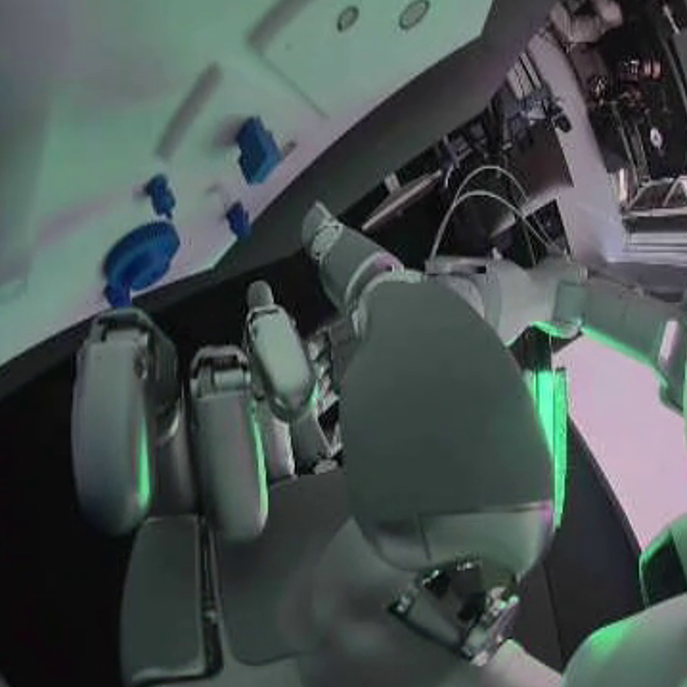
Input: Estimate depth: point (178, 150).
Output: approx. 10.3 cm
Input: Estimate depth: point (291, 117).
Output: approx. 14.4 cm
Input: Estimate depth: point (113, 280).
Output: approx. 13.6 cm
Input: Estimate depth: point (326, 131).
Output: approx. 19.2 cm
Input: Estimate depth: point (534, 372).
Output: approx. 65.0 cm
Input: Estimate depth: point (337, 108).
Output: approx. 16.5 cm
